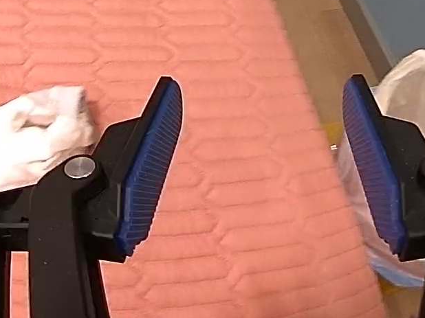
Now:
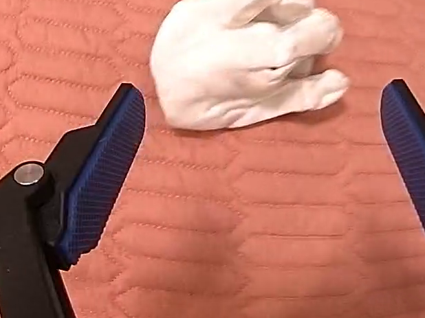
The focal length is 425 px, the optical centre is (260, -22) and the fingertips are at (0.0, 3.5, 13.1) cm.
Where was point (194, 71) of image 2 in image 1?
out of view
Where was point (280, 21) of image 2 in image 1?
[42, 125]
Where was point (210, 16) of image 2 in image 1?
[0, 124]
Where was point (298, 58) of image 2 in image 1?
[57, 152]
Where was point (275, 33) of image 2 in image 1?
[41, 134]
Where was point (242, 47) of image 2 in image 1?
[22, 146]
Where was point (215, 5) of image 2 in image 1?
[2, 116]
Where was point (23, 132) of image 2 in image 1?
out of view
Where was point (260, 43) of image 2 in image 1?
[30, 143]
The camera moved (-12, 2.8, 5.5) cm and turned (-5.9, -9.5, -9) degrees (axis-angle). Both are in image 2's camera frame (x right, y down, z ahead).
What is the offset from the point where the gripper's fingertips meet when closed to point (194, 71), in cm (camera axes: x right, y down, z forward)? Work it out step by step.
Match in image 1: out of view, so can't triangulate
Depth by eye: about 20.7 cm
Right of the camera = (x - centre x) * depth / focal length = (194 - 260) * 20.7 / 425 = -3.2 cm
Down from the camera = (y - centre y) * depth / focal length = (71 - (-22)) * 20.7 / 425 = 4.5 cm
From the fingertips = (right, down, depth) - fingertips = (-3.2, 4.5, 20.7) - (0.0, 3.5, 13.1) = (-3.2, 1.0, 7.6) cm
Between the fingers? no
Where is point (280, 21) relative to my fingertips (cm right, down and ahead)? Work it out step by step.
Match in image 1: (42, 125)
Lens distortion: too large to triangulate
Depth by eye: about 20.6 cm
Right of the camera = (x - centre x) * depth / focal length = (280 - 260) * 20.6 / 425 = 1.0 cm
Down from the camera = (y - centre y) * depth / focal length = (21 - (-22)) * 20.6 / 425 = 2.1 cm
From the fingertips = (right, down, depth) - fingertips = (1.0, 2.1, 20.6) - (0.0, 3.5, 13.1) = (1.0, -1.4, 7.5) cm
Between the fingers? no
